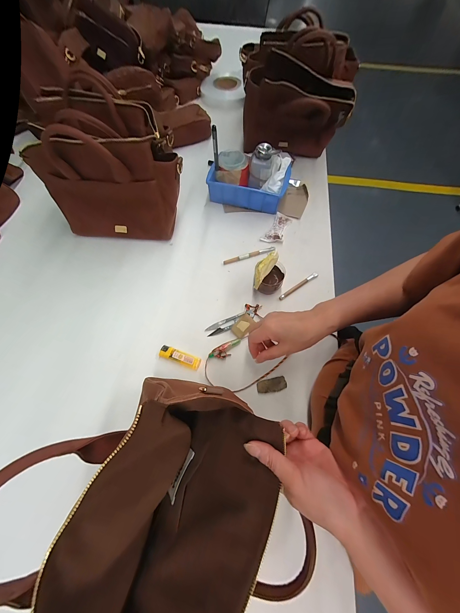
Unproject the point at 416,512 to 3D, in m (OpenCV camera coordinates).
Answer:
(0.126, 0.140, 0.159)

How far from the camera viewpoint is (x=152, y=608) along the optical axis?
225mm

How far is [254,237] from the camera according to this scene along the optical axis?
1.911ft

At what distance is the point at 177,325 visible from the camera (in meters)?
0.497

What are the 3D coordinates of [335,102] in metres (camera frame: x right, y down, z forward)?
(0.261, -0.506, 0.583)

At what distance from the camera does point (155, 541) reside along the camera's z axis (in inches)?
10.50

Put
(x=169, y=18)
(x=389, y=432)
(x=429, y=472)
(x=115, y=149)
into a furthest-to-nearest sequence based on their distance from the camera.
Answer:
(x=169, y=18)
(x=115, y=149)
(x=389, y=432)
(x=429, y=472)

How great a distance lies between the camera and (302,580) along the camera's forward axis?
23.0 cm

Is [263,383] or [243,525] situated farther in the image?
[263,383]

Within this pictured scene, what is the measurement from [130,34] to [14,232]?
69.0 cm

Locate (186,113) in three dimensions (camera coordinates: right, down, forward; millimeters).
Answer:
(-141, -623, 759)

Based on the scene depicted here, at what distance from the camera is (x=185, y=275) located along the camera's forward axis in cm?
54.5

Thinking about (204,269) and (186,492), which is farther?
(204,269)

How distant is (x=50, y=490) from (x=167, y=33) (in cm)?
138.4

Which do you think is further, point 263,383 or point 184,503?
point 263,383

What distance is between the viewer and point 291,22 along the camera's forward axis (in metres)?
0.732

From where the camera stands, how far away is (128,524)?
0.218 metres

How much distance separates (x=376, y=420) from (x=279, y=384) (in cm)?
20.6

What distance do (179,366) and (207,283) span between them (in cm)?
19.1

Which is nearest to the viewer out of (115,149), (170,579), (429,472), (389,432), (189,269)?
(429,472)

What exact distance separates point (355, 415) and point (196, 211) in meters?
0.553

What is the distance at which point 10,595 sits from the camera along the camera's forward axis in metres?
0.185

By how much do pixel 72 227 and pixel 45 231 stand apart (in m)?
0.074
